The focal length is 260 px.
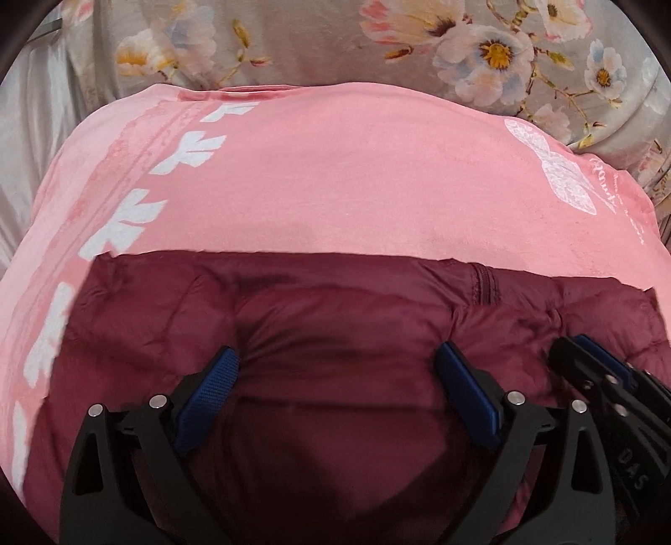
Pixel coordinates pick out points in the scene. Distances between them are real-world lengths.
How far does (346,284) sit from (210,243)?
13.5 cm

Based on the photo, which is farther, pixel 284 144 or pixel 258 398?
pixel 284 144

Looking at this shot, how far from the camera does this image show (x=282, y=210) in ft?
0.729

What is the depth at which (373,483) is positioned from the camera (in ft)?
0.222

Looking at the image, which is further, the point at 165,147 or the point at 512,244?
the point at 165,147

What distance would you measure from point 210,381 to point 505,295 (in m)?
0.156

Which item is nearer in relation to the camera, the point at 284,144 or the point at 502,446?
the point at 502,446

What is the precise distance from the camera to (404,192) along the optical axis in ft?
0.764

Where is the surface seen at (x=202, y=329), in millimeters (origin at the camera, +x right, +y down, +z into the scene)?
(-63, 26, 112)

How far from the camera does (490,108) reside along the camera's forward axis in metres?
0.394

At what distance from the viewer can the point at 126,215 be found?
227 millimetres

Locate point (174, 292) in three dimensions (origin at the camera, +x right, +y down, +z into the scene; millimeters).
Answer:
(-85, 10, 120)

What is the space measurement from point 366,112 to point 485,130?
0.210 meters

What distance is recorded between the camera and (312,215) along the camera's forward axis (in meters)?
0.216

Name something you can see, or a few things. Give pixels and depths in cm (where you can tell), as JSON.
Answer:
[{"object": "pink blanket", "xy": [357, 176], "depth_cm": 24.9}, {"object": "grey floral bedcover", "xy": [315, 46]}, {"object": "maroon puffer jacket", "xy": [336, 319], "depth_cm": 11.3}]

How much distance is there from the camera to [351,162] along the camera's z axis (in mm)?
263

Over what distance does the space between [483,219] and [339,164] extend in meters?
0.158

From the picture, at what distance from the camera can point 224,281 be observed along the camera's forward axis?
5.21 inches
